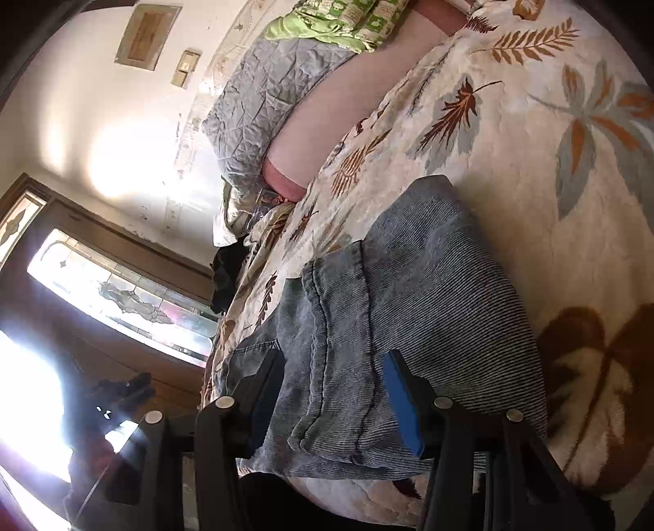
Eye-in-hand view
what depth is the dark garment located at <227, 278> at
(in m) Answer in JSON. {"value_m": 0.933}
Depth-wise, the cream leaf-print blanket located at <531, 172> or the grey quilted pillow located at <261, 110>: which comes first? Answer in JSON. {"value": "cream leaf-print blanket"}
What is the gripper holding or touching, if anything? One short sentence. The gripper isn't clearly holding anything, but its fingers are over the folded grey denim.
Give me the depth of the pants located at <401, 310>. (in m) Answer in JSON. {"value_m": 0.145}
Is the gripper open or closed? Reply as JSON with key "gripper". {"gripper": "open"}
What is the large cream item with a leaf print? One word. Blanket
